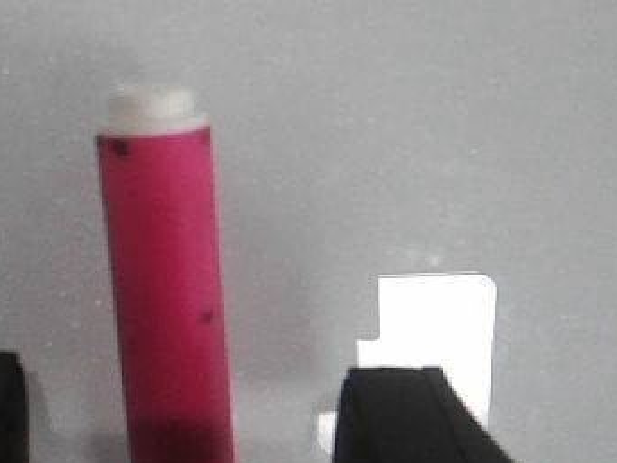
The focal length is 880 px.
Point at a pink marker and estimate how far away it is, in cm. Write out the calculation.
Pixel: (153, 142)
Opposite edges: (125, 393), (229, 384)
Span in the image = √((229 − 125)² + (393 − 384)²) = 104 px
Real span ≈ 1.5 cm
Depth = focal length × real span ÷ span in the image = 880 × 1.5 ÷ 104 = 12.7 cm
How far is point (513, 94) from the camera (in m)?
0.138
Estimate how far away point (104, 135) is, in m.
0.119
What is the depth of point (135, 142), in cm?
11.7
